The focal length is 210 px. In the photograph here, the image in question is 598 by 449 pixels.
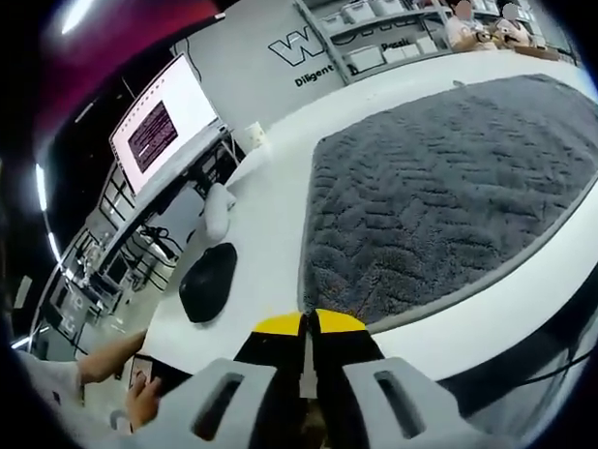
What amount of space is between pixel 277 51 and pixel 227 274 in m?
2.878

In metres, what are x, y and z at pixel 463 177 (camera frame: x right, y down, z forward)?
(0.133, -0.038, 0.123)

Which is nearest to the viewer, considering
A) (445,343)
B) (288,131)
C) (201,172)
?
(445,343)

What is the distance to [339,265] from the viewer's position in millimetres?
142

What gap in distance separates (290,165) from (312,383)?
1.072 feet

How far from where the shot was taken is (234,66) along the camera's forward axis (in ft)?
6.604

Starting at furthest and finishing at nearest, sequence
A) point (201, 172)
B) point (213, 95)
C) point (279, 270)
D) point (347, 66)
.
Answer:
point (213, 95), point (347, 66), point (201, 172), point (279, 270)

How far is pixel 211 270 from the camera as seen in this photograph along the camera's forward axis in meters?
0.193

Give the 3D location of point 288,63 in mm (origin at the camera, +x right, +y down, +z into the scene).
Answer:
(-156, -2081, 2052)

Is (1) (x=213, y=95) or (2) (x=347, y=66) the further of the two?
(1) (x=213, y=95)

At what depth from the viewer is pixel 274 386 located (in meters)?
0.052

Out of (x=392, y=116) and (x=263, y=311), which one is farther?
(x=392, y=116)

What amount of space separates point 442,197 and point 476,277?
70 mm

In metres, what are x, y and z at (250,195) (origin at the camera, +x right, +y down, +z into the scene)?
(-0.088, -0.051, 0.358)

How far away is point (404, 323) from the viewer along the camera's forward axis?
0.301 feet

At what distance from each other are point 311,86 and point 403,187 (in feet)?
9.015

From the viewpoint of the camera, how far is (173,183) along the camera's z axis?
0.653 feet

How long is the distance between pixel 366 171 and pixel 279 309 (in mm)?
157

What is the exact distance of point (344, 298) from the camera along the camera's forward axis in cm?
12.2

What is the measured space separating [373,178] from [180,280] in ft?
1.026

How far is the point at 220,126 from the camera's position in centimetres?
36.2

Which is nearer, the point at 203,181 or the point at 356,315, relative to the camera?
the point at 356,315

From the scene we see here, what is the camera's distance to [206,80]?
6.764 feet
